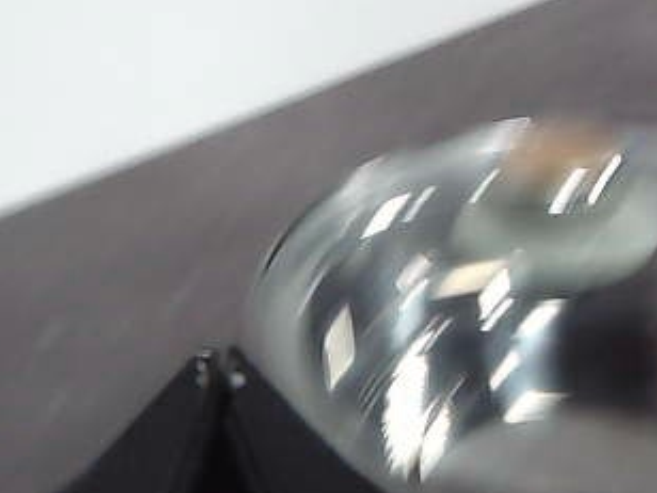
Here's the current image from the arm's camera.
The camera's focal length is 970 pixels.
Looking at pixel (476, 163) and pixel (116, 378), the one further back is pixel (116, 378).
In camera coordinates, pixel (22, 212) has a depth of 81.2 cm.
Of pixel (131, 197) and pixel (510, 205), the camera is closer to pixel (510, 205).
